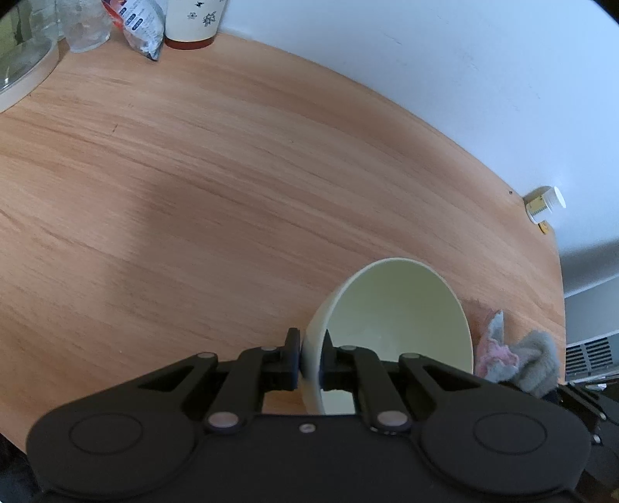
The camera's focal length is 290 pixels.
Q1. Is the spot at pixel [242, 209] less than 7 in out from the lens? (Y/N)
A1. N

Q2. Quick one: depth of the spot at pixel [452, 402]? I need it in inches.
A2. Around 2.4 in.

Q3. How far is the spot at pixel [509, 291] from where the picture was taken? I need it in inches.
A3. The spot at pixel [509, 291] sits about 11.7 in away.

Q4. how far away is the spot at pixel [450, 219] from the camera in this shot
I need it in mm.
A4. Estimated at 293 mm.

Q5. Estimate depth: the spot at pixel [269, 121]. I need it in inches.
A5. That's 9.7 in.

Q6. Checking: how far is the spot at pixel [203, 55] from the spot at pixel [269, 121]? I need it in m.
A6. Straight line: 0.138 m.

